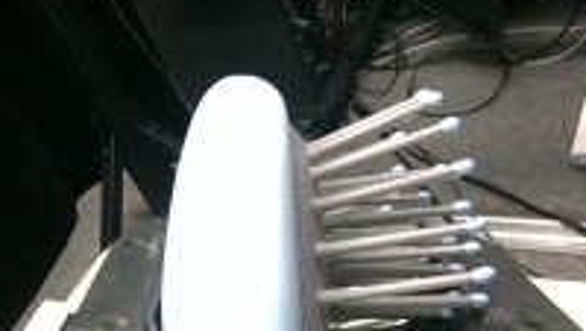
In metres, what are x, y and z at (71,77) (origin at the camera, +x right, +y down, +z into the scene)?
(-0.482, -0.190, 1.380)

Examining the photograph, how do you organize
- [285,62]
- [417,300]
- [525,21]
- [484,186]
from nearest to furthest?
[417,300]
[484,186]
[285,62]
[525,21]

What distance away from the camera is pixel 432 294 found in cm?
8.8

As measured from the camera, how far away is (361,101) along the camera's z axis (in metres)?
1.837

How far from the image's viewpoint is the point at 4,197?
1323 mm

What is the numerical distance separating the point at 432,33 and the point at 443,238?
77.16 inches

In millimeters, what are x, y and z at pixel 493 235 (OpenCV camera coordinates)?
(405, 146, 1320)

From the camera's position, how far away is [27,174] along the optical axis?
1379mm

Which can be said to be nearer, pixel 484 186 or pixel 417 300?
pixel 417 300

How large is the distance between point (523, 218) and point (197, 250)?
132.9 cm

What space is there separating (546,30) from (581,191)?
62.6 centimetres

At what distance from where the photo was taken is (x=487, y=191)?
1.417 metres

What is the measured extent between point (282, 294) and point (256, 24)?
5.125ft

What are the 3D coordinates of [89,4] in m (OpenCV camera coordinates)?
(-0.446, -0.349, 1.402)

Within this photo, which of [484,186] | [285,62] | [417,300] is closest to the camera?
[417,300]

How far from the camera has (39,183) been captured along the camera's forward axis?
1416 mm

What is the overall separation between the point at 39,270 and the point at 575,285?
127.0 centimetres

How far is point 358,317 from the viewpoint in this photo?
89 mm

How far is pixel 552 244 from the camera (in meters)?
1.255

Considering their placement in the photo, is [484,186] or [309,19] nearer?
[484,186]

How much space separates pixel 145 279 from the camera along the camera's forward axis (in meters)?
0.086

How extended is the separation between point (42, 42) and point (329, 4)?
2.734 ft

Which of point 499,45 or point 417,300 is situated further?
point 499,45
